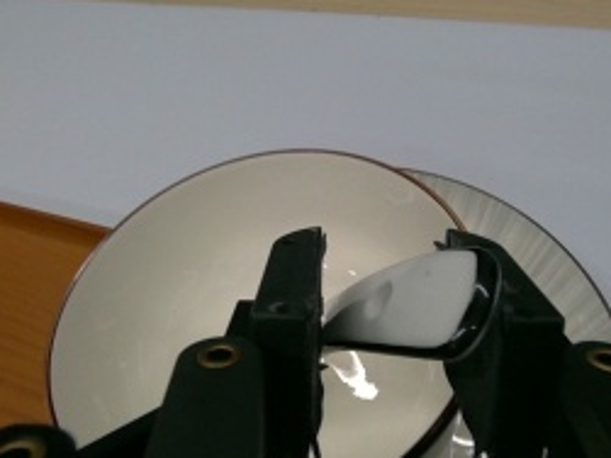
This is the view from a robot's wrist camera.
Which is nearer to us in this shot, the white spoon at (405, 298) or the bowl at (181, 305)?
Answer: The white spoon, I think.
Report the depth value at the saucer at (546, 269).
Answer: The saucer at (546, 269) sits about 190 millimetres away.
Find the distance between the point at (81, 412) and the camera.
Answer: 134 millimetres or so.
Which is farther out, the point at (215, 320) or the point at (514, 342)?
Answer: The farther one is the point at (215, 320).
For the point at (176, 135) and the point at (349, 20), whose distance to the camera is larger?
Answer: I think the point at (349, 20).
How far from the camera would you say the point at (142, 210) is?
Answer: Close to 172 millimetres.
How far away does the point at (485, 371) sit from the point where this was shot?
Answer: I'd say 77 millimetres.
